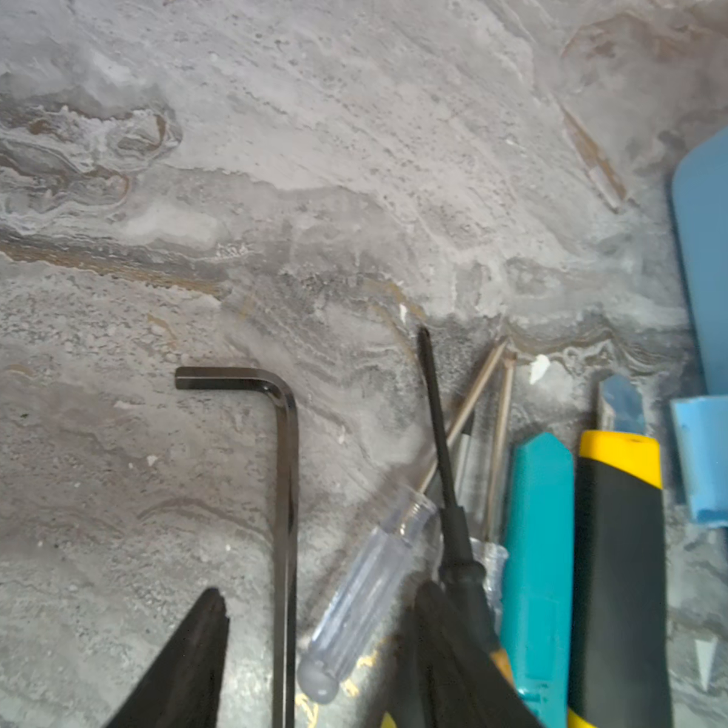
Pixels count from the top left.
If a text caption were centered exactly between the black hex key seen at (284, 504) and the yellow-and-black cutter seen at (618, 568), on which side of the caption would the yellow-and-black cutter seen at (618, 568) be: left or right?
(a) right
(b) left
(a)
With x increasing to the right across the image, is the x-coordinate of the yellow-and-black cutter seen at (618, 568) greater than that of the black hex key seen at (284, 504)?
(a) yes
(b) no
(a)
